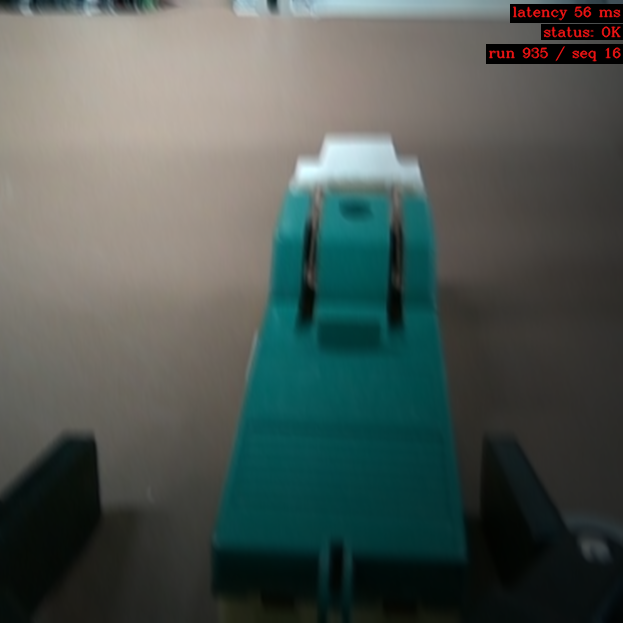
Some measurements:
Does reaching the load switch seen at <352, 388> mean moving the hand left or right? Right
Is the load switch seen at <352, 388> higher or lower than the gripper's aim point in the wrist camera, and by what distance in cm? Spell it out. Up three centimetres
